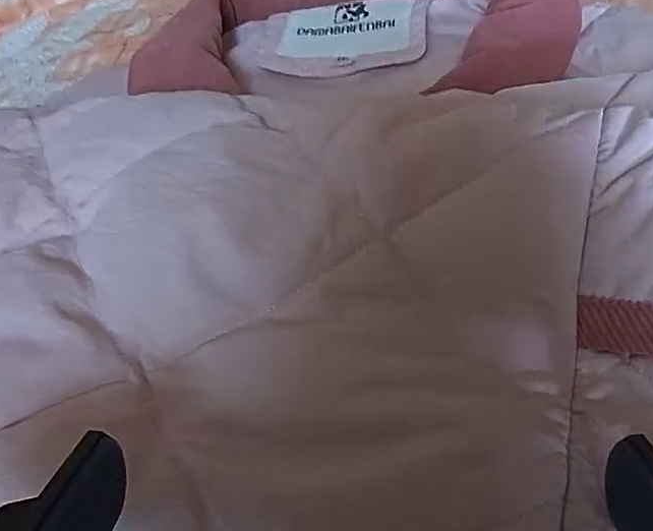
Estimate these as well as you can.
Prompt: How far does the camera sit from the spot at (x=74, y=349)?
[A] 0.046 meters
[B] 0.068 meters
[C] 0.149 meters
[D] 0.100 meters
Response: C

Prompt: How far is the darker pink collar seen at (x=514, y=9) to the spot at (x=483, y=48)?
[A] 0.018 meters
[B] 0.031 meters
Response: B

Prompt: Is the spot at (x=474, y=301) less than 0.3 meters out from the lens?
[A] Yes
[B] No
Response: A

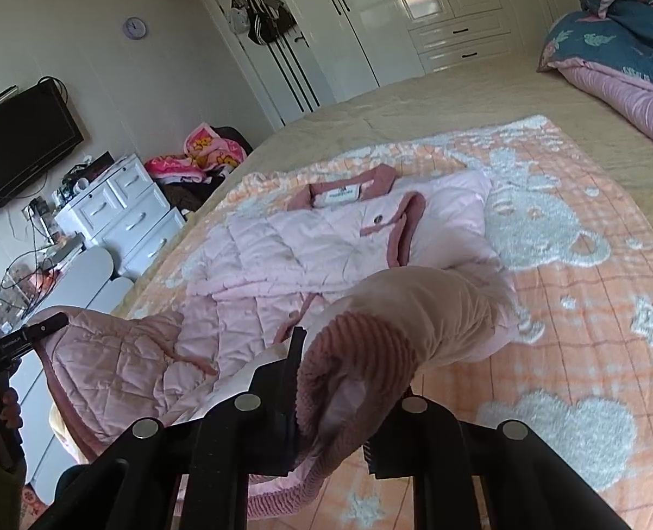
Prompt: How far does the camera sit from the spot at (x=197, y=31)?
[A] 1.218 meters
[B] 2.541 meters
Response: B

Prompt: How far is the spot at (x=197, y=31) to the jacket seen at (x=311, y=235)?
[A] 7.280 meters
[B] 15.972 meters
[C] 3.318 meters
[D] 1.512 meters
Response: C

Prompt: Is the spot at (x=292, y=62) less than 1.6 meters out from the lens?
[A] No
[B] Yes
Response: A

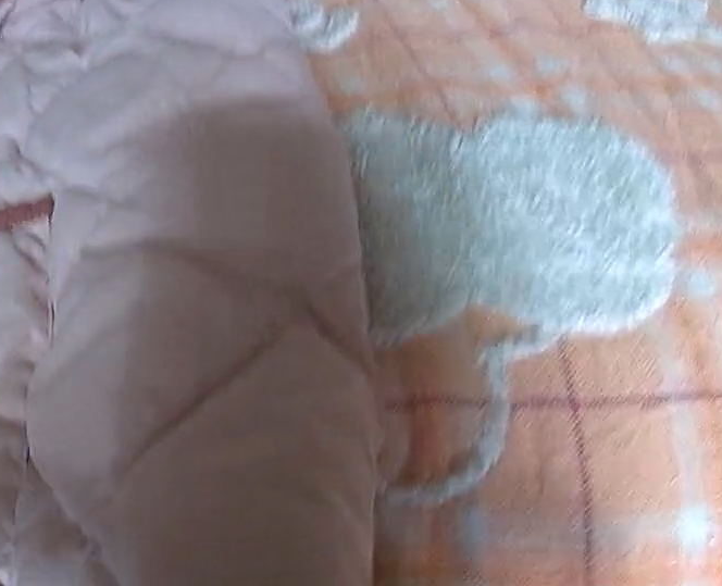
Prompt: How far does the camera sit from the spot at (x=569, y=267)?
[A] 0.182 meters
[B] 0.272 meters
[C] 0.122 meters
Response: A

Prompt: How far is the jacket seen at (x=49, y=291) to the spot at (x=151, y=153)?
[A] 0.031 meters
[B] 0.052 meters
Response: B

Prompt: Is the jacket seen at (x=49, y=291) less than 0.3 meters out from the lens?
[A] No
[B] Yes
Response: B

